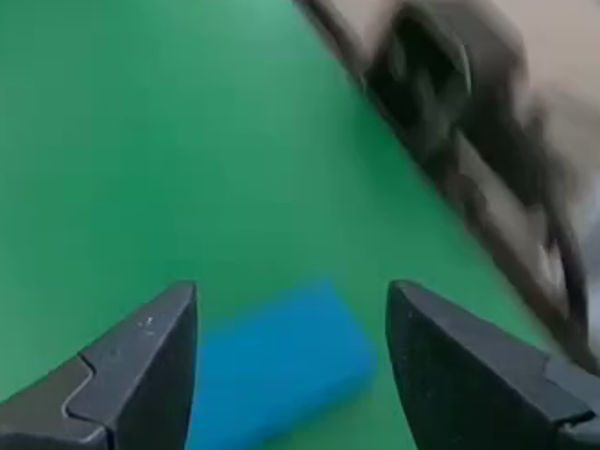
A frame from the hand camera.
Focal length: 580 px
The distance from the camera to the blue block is 0.152m.
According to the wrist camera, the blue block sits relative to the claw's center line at 0.035m down.
